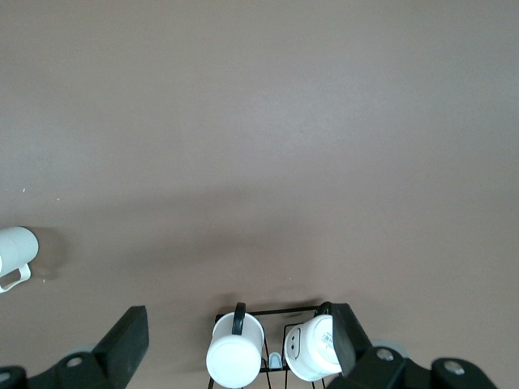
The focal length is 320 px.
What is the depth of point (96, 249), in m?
0.619
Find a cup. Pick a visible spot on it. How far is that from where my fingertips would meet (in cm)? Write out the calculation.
Where the fingertips would meet: at (240, 310), depth ≈ 16.4 cm
Cup: at (233, 360), depth ≈ 48.6 cm
Forward = object depth - fingertip depth = 48.6 - 16.4 = 32.2 cm
Right of the fingertips ≈ -3.3 cm
Down from the fingertips ≈ 19.7 cm
Straight-line distance = √(forward² + right² + down²) = √(32.2² + (-3.3)² + 19.7²) = 37.9 cm
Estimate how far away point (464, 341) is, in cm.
64.4
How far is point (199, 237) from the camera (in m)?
0.614
